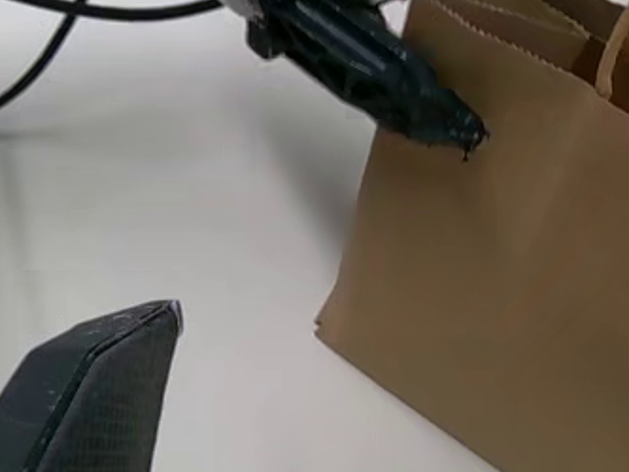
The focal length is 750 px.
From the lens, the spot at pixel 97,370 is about 3.0 in away.
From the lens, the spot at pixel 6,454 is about 2.6 in away.
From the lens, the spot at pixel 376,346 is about 10.7 in away.
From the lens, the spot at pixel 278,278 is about 12.4 in away.
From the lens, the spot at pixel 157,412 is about 3.8 in away.
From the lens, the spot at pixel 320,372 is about 11.5 in away.
